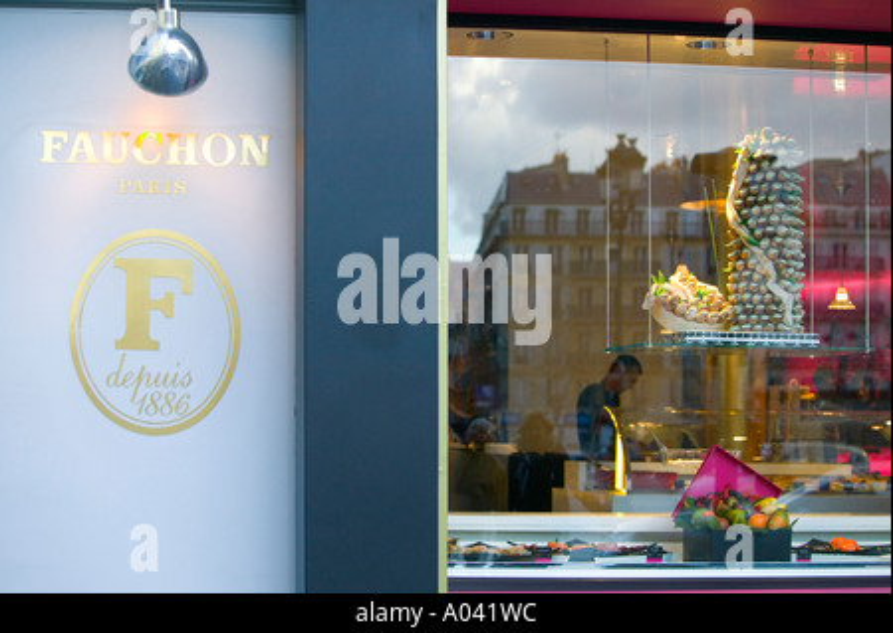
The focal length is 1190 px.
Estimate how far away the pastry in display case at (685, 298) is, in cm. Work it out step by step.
Opposite edges: (642, 305), (729, 305)
Real span ≈ 33.2 cm
Span in pixels = 729 − 642 = 87 px
Distance from the camera = focal length × real span ÷ span in pixels = 1190 × 33.2 ÷ 87 = 454.1 cm
